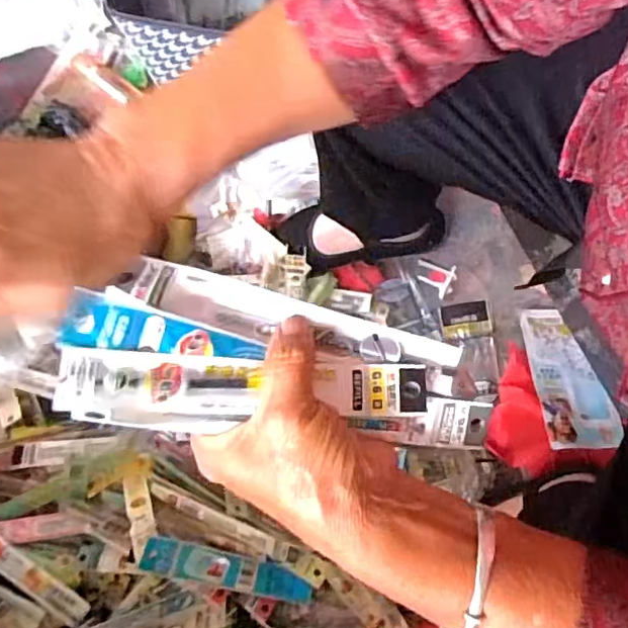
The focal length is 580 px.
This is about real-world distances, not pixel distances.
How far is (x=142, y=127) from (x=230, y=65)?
0.050m

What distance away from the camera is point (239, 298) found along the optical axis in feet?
0.937

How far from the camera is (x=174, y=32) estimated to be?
67.4 cm

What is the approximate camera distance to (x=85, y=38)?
2.893ft

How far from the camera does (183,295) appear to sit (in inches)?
11.27

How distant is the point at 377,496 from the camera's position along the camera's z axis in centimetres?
25.2

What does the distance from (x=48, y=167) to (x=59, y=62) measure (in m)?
0.726

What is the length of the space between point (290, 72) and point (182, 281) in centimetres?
11.1

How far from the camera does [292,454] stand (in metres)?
0.245

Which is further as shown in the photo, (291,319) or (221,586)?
(221,586)

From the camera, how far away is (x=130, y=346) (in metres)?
0.263

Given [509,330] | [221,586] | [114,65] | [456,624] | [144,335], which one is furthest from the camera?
[114,65]

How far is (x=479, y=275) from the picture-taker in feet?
2.397

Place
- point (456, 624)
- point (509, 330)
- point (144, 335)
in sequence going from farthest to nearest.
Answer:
1. point (509, 330)
2. point (144, 335)
3. point (456, 624)

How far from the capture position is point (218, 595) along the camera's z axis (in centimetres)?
62.7

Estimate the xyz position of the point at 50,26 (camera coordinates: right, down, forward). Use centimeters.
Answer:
(-36.5, -40.9, 89.1)

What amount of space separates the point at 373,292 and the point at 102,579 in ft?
1.462

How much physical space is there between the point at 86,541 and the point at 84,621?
0.081m

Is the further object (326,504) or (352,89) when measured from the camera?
(352,89)

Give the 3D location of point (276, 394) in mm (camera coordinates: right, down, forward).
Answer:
(-14, 34, 255)

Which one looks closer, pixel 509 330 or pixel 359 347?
pixel 359 347

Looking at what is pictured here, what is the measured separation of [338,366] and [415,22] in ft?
0.543

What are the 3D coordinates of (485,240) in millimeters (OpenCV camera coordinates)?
(228, -97, 732)
